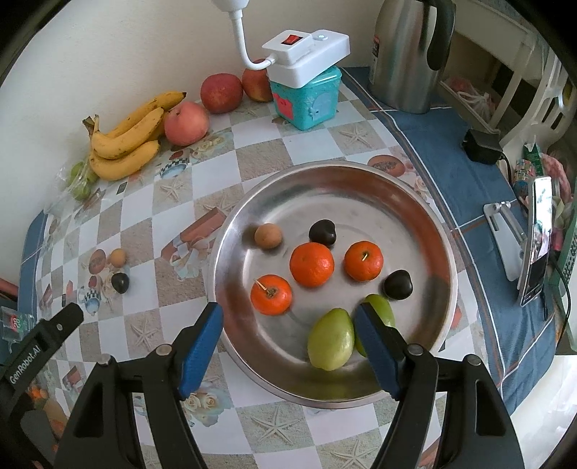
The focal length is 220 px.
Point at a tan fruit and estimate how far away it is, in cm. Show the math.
Location: (267, 236)
Edges: (254, 236), (282, 236)
Span in pixels = 282 - 254 = 28 px
Physical span ≈ 2.8 cm
Distance = focal length × physical span / span in pixels = 220 × 2.8 / 28 = 22.0 cm
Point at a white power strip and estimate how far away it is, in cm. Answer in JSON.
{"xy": [306, 79], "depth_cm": 19.4}
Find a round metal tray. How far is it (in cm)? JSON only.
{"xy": [426, 216], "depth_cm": 19.2}
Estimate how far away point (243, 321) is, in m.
0.20
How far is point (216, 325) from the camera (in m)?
0.10
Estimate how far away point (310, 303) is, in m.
0.21
